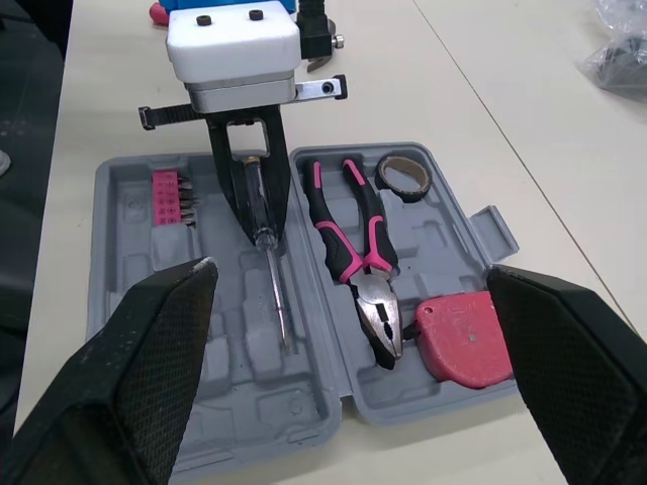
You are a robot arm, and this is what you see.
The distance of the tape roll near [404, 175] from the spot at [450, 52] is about 242 millimeters.
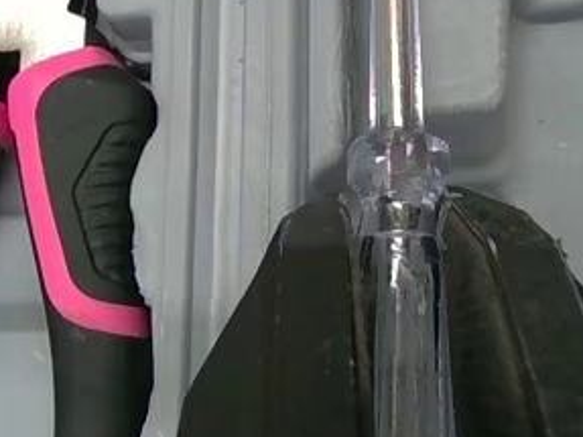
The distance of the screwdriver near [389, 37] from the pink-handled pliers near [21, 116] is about 56 millimeters.
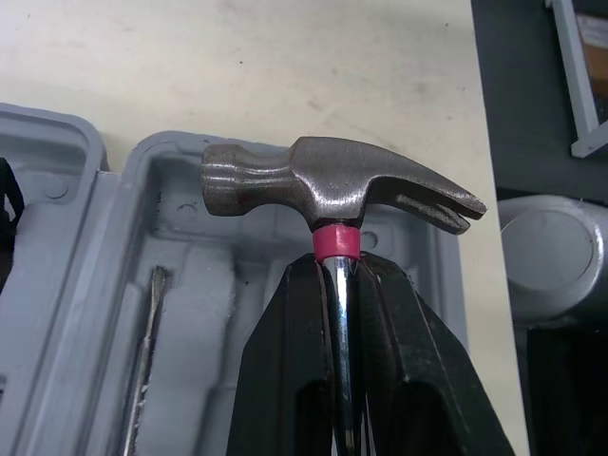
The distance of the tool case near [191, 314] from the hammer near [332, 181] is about 62 millimeters.
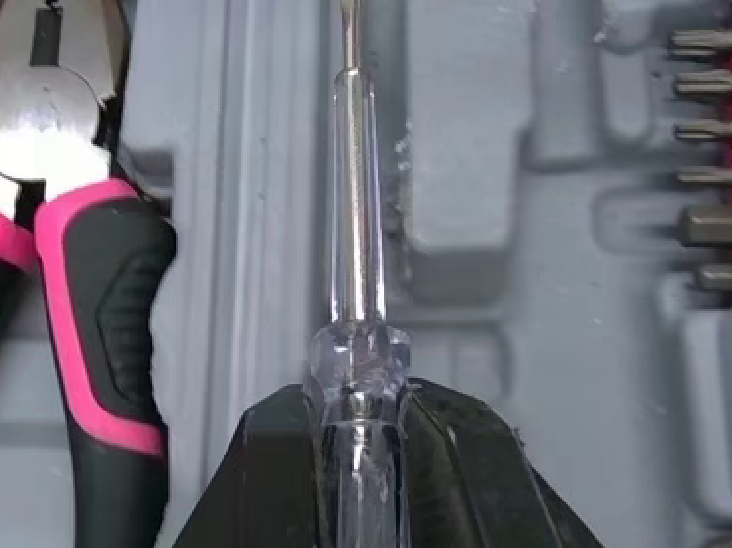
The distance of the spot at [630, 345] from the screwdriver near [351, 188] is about 48 millimeters.
